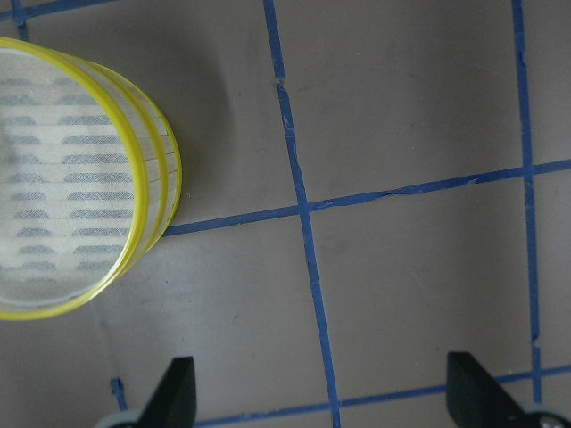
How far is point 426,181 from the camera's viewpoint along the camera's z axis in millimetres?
421

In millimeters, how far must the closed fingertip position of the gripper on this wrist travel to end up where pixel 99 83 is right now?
263

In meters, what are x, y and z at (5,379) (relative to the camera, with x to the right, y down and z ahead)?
(-0.320, 0.187, 0.468)

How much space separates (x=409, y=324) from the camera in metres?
0.455

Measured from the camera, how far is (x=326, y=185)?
1.389 ft

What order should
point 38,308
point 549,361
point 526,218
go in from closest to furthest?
point 38,308
point 526,218
point 549,361

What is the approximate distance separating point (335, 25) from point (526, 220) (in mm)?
279

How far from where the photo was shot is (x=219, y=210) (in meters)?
0.431

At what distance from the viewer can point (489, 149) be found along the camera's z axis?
415 millimetres

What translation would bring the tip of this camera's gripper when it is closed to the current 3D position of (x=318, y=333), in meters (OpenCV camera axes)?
(0.023, 0.073, 0.297)

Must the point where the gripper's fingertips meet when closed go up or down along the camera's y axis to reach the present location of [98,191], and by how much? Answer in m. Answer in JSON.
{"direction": "up", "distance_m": 0.078}

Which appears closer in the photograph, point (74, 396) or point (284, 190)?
point (284, 190)

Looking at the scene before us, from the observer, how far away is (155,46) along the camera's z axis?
39.9cm

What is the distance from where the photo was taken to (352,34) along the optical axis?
0.394 m

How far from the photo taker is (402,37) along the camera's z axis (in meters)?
0.394

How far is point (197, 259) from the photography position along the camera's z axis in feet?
1.448

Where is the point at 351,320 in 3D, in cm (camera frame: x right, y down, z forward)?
(7.2, 11.5, 45.4)

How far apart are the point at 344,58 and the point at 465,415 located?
0.343 m

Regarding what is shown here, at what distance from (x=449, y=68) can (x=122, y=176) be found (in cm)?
31.8

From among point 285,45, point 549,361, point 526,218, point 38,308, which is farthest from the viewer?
point 549,361

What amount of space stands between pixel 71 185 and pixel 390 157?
0.294 meters

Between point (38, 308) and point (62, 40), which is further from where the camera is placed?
point (62, 40)

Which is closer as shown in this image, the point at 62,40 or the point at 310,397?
the point at 62,40

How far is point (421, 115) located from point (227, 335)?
1.015 ft

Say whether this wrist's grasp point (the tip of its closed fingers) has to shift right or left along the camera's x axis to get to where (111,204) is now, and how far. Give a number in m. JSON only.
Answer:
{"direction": "left", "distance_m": 0.159}

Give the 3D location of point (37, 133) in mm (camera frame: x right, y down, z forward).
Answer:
(-203, -67, 337)

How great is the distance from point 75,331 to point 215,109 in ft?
0.948
